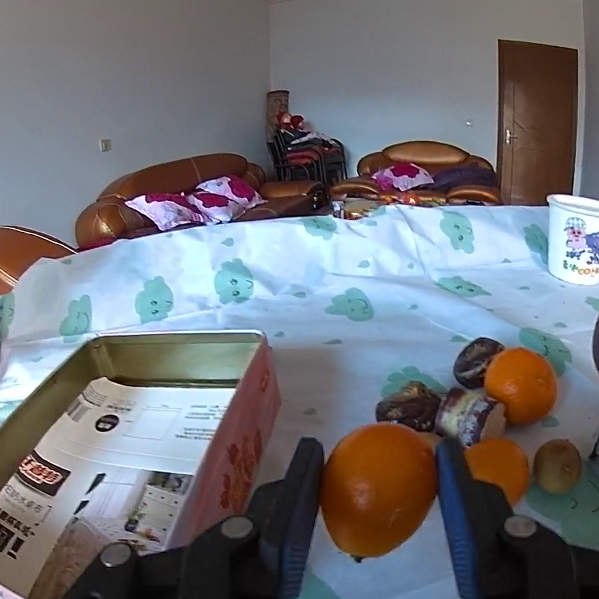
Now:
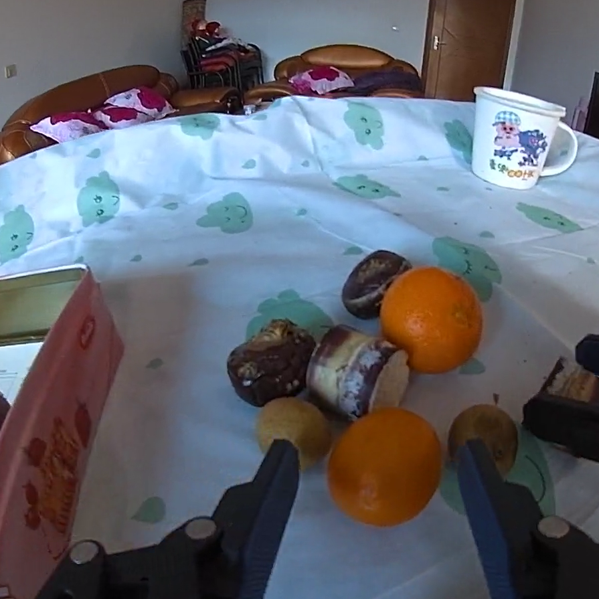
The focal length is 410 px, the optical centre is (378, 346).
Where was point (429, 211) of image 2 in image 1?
[514, 307]
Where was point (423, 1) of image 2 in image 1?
[492, 94]
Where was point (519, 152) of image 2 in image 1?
[586, 252]
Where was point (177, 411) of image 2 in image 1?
[331, 444]
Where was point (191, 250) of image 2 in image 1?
[326, 332]
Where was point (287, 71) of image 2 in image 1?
[369, 168]
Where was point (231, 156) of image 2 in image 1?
[348, 257]
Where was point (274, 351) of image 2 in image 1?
[413, 402]
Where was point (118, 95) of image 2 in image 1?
[210, 181]
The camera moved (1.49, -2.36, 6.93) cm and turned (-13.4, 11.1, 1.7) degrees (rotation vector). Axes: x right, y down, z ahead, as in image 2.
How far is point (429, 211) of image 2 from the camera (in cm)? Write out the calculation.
Match in image 1: (514, 307)
Lens distortion: too large to triangulate
Depth ≈ 31.8 cm
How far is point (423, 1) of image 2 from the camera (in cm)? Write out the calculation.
Match in image 1: (492, 94)
Lens distortion: too large to triangulate
Depth ≈ 299.6 cm
